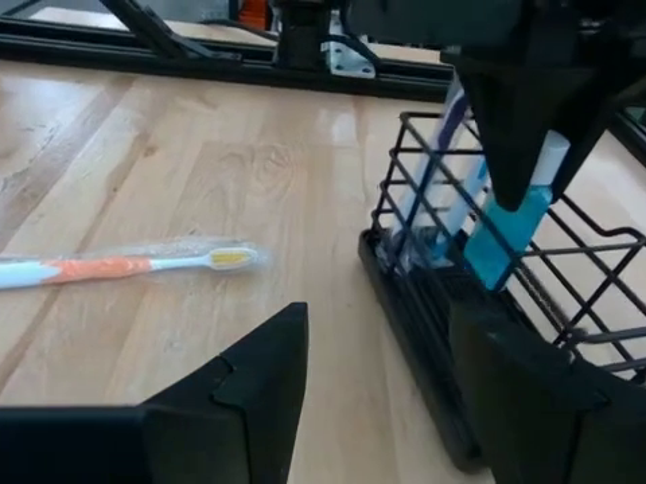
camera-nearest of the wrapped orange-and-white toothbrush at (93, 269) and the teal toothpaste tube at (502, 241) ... the teal toothpaste tube
